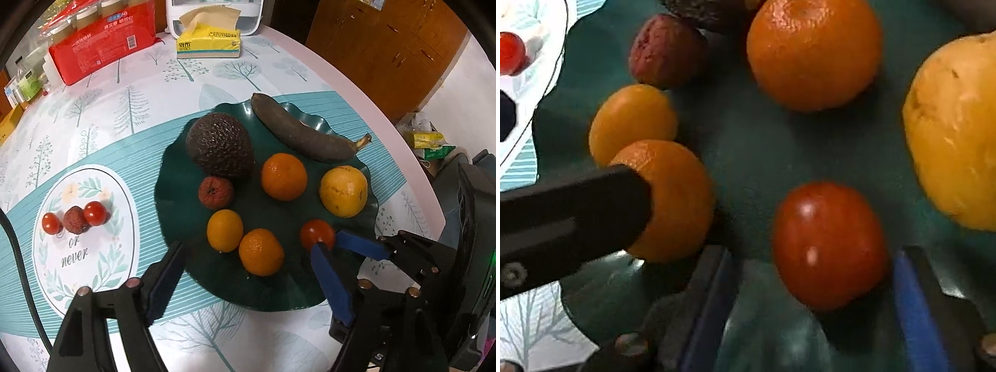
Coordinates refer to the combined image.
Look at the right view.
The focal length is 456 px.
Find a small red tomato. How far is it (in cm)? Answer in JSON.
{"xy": [830, 243], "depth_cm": 11.8}
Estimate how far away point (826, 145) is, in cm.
15.8
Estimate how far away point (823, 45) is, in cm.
13.7
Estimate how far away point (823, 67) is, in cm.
13.8
